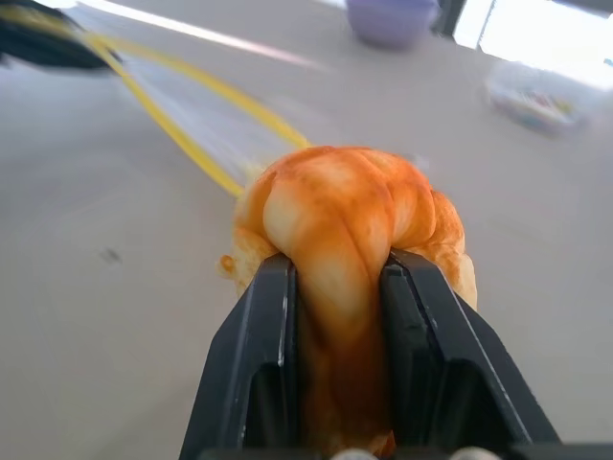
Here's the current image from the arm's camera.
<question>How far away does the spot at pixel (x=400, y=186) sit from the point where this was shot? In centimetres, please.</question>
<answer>9.0</answer>
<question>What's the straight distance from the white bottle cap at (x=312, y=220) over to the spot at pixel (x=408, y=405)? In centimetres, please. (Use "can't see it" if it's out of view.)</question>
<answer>can't see it</answer>
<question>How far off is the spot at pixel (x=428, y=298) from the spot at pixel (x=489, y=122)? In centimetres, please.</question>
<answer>41.1</answer>
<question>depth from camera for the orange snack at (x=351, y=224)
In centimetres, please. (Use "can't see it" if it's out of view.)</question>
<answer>7.2</answer>
